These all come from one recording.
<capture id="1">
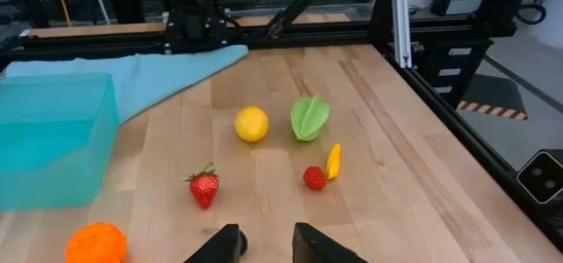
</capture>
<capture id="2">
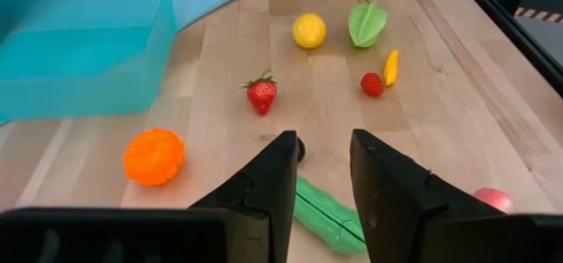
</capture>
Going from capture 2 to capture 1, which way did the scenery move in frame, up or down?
down

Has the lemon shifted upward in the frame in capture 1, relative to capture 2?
no

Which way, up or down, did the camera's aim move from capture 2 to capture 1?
up

